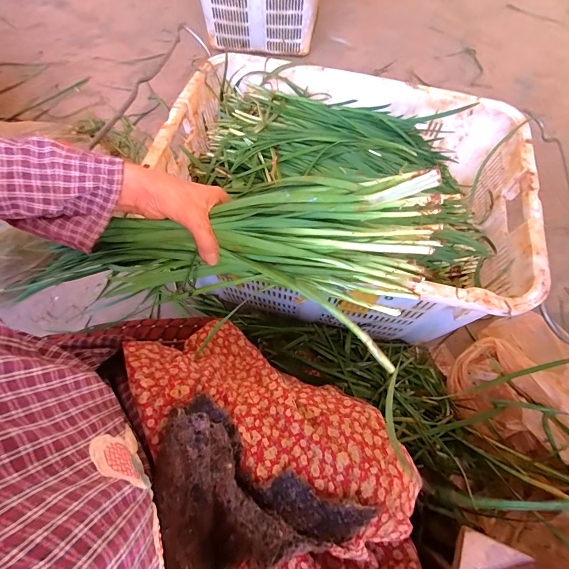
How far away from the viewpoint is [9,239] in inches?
27.80

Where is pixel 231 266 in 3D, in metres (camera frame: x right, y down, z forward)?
(-0.061, -0.021, 0.376)

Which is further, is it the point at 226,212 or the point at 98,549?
the point at 226,212

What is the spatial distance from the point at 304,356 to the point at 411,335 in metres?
0.244

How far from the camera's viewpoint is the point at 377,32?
1461 mm

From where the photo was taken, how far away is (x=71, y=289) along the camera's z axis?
870 millimetres

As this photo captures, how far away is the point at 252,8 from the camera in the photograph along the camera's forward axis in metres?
1.170

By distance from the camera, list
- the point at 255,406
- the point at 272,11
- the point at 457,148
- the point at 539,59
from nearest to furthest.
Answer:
the point at 255,406, the point at 457,148, the point at 272,11, the point at 539,59

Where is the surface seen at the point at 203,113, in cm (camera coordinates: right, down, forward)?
(-17.6, -37.4, 70.6)

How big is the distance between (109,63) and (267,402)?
1560mm

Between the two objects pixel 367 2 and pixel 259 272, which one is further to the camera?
pixel 367 2

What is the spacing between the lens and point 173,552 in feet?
0.894

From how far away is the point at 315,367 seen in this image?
74.4 centimetres

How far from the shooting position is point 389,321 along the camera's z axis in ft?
2.127

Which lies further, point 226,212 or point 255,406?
point 255,406

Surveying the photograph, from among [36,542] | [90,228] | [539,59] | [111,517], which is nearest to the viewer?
[36,542]

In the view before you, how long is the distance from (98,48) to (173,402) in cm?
165.6

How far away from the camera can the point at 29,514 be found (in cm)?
14.9

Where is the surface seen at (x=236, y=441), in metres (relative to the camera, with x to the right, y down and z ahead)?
(-0.051, 0.167, 0.344)

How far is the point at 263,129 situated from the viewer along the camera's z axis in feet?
2.092

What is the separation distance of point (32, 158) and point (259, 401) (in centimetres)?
35.0

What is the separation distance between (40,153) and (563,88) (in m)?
1.934

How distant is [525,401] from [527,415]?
2.8cm
